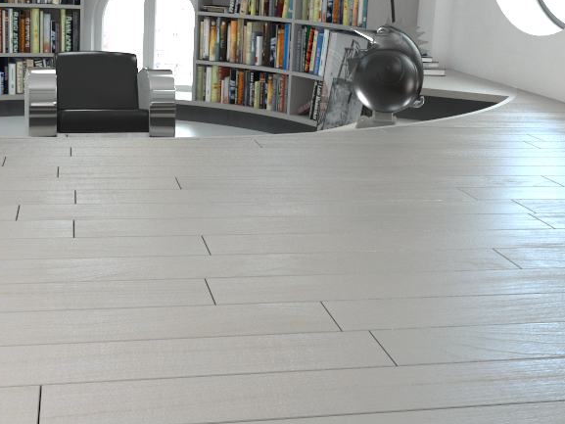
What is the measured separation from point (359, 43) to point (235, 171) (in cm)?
340

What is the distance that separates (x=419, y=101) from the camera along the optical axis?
412 cm

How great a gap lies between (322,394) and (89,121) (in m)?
3.81

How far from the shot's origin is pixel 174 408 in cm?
119

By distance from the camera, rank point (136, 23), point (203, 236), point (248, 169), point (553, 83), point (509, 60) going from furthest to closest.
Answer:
point (136, 23) → point (509, 60) → point (553, 83) → point (248, 169) → point (203, 236)

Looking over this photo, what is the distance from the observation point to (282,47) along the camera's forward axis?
21.6 feet

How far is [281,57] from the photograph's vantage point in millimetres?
6593

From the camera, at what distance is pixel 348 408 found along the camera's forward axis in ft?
3.98

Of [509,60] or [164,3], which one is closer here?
[509,60]

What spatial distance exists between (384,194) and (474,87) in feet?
8.26

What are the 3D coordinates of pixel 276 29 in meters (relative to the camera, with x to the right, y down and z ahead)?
(-0.04, -1.40, 6.59)

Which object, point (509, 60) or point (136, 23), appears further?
point (136, 23)

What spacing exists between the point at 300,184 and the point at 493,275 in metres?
0.76

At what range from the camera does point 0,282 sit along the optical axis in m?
1.58

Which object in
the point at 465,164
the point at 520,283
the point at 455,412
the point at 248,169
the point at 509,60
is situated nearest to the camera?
the point at 455,412

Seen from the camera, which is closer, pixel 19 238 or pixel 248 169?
pixel 19 238

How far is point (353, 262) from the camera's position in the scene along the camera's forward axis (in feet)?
5.88

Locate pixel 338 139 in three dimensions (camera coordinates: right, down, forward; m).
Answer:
(0.20, -0.26, 3.05)

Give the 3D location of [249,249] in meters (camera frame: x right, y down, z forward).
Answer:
(-0.07, 0.08, 1.84)

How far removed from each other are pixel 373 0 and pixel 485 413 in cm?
467

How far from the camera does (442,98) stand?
4.52 metres

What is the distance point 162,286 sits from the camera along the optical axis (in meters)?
1.61

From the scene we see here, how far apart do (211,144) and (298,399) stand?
171 centimetres
